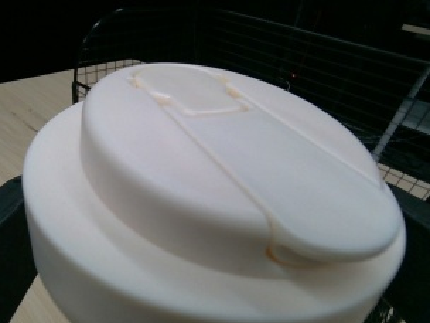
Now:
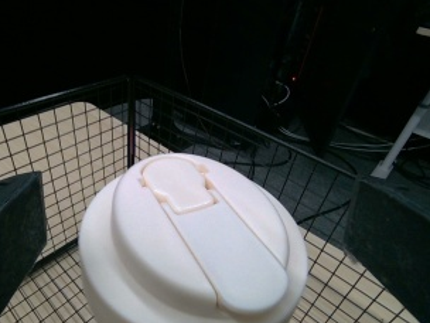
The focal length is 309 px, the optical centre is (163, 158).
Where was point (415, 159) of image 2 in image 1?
[402, 151]
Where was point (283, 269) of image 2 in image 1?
moved
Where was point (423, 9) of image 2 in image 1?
[407, 8]
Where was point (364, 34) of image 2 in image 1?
[357, 31]
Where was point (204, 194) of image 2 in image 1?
moved
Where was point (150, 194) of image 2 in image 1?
moved
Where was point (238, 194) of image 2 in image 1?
moved
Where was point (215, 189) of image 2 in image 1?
moved
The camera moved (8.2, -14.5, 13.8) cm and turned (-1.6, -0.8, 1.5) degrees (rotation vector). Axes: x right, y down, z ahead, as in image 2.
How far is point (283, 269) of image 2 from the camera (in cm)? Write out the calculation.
Same point in image 1: it moved, so can't triangulate
Estimated depth ≈ 9.4 cm
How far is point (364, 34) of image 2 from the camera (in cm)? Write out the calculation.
Same point in image 1: (357, 31)
Lens distortion: small
Without the rotation = (357, 31) rotated by (1.6, 0.8, -1.5) degrees = (362, 14)
Parallax in y = 14 − 34 = -20 px
Pixels from centre = 14 − 158 = -144 px
Depth = (focal length × move down − pixels from centre × move ahead) ÷ parallax = (309 × (-14.5) − (-144) × 13.8) ÷ (-20) = (-4480.5 − (-1987.2)) ÷ (-20) = -2493.3 ÷ (-20) = 124.7 cm
